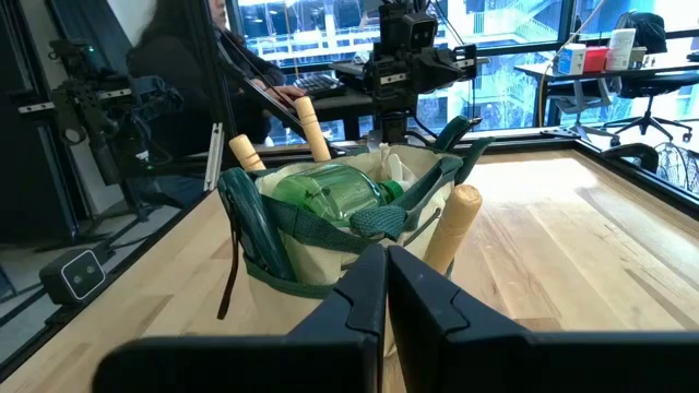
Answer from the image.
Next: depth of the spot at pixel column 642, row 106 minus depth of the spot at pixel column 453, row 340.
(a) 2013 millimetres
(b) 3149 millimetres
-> b
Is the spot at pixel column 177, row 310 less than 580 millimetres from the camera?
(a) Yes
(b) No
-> a
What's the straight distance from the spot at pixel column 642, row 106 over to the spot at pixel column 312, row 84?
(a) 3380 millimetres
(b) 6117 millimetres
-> a
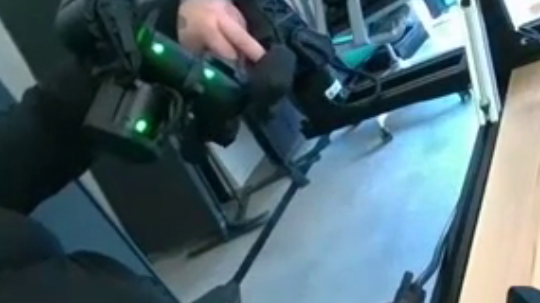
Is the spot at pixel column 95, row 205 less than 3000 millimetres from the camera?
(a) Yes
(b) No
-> a
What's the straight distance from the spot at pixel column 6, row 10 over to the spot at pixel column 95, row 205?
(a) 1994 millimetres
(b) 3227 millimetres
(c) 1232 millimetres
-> c
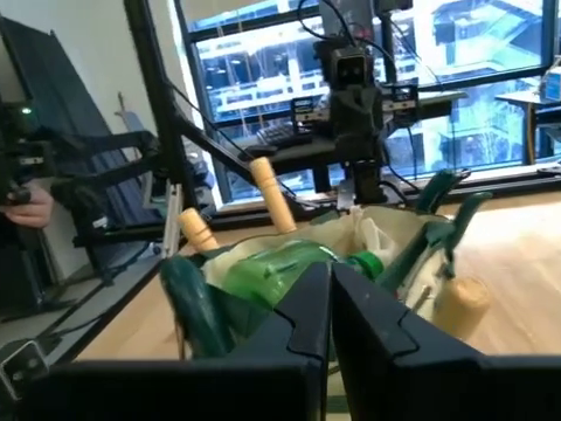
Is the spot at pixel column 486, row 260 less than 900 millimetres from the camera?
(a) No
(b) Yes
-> b
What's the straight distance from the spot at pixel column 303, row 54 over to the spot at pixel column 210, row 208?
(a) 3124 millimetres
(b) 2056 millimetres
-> a
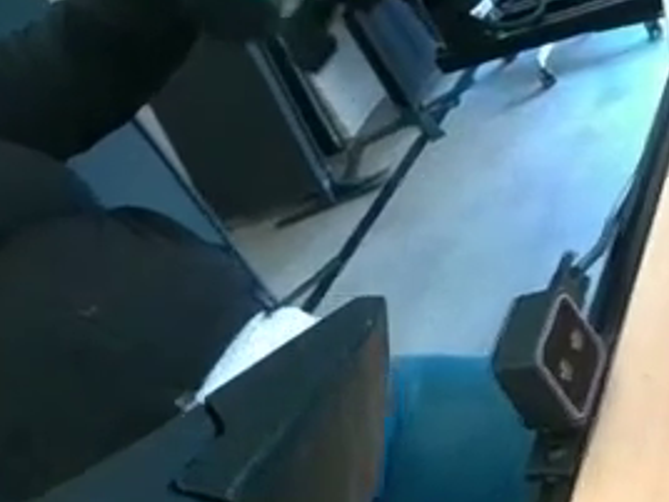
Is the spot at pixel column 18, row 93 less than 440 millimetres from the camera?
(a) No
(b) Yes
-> a
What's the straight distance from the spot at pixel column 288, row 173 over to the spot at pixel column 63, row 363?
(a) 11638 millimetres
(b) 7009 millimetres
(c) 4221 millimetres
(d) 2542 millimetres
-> d
